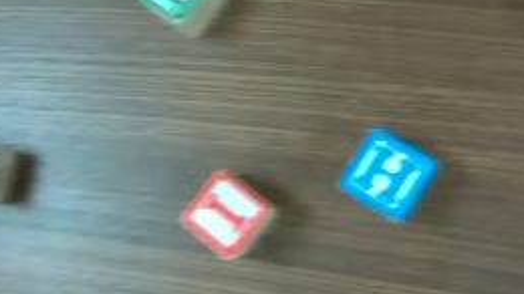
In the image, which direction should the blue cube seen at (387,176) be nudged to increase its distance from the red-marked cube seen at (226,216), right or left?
right
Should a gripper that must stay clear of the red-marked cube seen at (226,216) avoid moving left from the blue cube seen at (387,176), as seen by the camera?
yes
